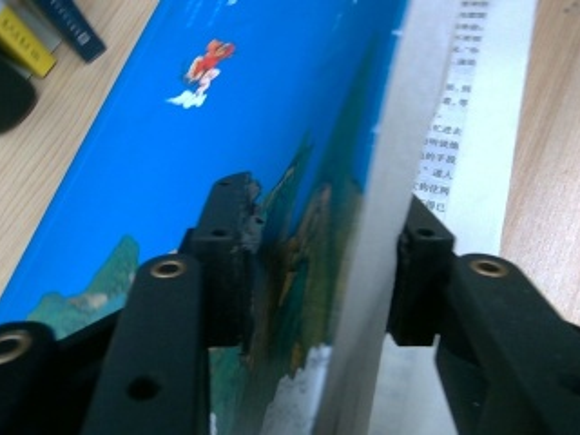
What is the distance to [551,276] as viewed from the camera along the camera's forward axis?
0.463ft

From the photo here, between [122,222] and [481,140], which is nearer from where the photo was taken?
[122,222]

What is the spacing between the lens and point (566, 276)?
0.140 m

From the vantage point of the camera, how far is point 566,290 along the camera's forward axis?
138 mm

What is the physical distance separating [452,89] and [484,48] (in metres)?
0.027

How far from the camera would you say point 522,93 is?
0.559 ft

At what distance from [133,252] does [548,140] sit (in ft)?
0.547

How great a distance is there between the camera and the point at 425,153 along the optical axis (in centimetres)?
16.8

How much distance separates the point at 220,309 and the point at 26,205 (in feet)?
0.558

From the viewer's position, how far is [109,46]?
0.231 meters

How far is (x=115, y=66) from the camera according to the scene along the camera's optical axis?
223mm

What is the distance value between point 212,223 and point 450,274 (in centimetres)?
4.8

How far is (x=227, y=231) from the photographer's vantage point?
3.10 inches

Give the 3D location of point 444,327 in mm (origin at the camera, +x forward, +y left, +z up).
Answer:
(76, -30, -21)

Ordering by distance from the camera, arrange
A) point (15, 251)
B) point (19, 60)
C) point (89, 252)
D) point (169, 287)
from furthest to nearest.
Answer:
1. point (19, 60)
2. point (15, 251)
3. point (89, 252)
4. point (169, 287)

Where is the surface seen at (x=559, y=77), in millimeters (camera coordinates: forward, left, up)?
(170, -115, 60)

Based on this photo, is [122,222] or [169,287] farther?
[122,222]
